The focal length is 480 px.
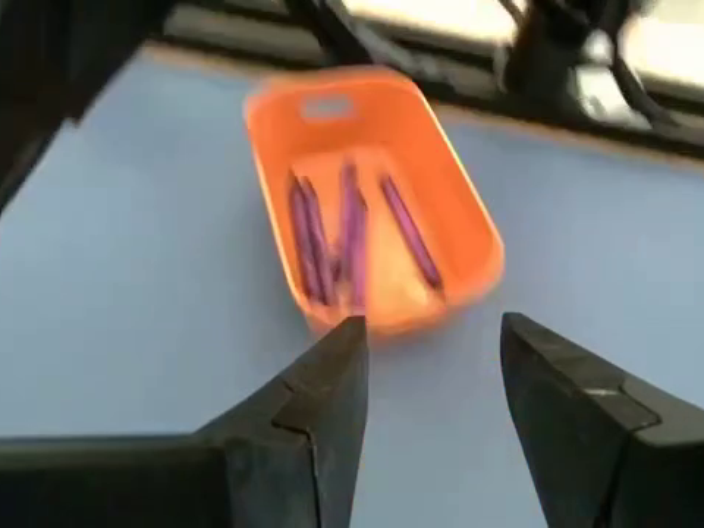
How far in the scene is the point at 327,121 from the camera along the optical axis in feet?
1.017

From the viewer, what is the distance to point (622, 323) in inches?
10.91

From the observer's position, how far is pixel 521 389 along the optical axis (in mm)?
90

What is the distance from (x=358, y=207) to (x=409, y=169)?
0.140 feet

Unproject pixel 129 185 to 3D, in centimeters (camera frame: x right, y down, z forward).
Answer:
(-13.9, -4.9, 31.1)

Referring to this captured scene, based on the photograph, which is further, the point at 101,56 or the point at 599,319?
the point at 599,319

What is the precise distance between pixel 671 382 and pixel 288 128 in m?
0.273

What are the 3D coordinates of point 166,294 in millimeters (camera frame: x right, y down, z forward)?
(-101, 17, 272)

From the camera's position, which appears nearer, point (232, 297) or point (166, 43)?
point (232, 297)

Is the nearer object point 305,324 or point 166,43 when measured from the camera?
point 305,324

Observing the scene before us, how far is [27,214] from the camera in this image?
0.296m

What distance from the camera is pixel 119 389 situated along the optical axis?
244mm

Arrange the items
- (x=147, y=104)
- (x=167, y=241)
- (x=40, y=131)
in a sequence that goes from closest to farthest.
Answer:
1. (x=40, y=131)
2. (x=167, y=241)
3. (x=147, y=104)

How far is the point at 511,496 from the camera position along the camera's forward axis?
0.739ft

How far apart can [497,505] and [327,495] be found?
189 mm

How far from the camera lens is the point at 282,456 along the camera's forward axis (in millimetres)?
49

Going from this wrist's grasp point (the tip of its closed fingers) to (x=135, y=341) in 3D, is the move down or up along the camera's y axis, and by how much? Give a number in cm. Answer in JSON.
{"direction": "down", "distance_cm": 2.2}

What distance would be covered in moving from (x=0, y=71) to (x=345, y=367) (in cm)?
6.6

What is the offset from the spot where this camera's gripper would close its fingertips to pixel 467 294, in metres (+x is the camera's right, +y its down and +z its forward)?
(0.036, -0.004, 0.117)

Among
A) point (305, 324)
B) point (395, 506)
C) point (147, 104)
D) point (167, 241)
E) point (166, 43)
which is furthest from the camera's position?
point (166, 43)

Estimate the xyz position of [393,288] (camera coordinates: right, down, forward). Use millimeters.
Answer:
(25, 14, 275)

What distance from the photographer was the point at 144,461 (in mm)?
36

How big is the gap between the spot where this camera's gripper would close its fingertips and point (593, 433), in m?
0.046

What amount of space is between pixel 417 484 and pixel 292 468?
7.73 inches

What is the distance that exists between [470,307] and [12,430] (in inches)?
9.27

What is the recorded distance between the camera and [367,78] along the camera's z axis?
0.958 ft

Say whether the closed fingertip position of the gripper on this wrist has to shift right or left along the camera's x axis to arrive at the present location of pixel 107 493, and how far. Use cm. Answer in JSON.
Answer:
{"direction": "left", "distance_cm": 3.7}
